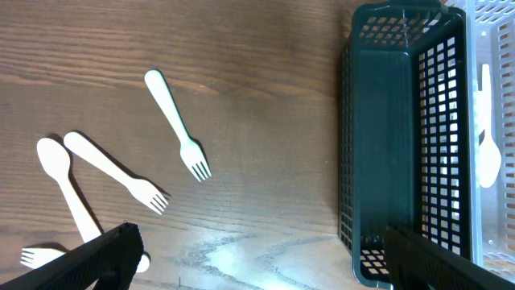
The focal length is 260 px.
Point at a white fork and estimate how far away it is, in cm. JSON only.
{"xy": [194, 158], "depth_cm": 33.8}
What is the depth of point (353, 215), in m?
0.264
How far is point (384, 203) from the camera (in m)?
0.350
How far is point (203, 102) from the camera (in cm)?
34.9
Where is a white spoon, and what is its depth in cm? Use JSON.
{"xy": [488, 150], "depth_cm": 35.3}
